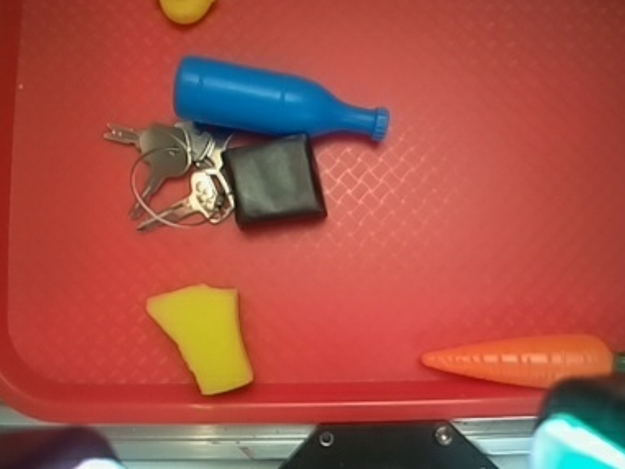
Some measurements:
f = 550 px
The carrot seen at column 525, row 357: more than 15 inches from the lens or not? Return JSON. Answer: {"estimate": false}
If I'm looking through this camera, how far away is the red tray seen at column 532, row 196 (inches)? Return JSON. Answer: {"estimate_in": 11.9}
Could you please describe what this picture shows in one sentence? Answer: A red tray seen from above holds a blue bottle, a bunch of keys, a small black object, a yellow sponge-like piece, an orange carrot and part of a yellow object at the top edge, with parts of a gripper visible at the bottom.
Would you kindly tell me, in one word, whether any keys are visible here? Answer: Yes
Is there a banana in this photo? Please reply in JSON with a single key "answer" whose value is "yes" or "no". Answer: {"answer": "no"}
